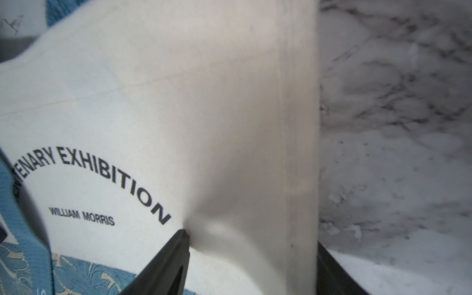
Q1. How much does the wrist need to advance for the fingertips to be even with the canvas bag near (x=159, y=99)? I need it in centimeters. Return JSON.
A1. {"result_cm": 1.4}

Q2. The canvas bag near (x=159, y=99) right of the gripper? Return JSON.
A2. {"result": false}

